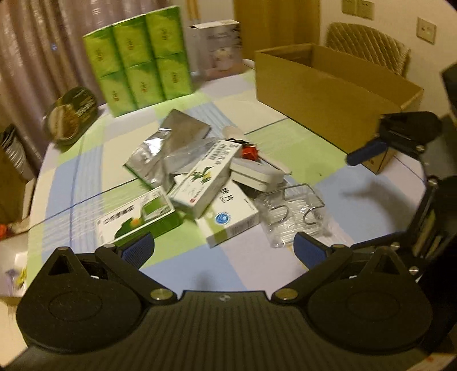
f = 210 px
[request] If I pad the canvas so the cardboard box located at (338, 94) ends up centred, which side needs the extra padding, left or right?
[reply] right
[request] If one arm comes in from the left edge of the photo and another from the right, which arm is nearer to the cardboard box located at (338, 94), left or right?
[reply] right
[request] Which side of the frame should the arm head for if it wants to avoid the green medicine box located at (99, 43): right or left?
[reply] right
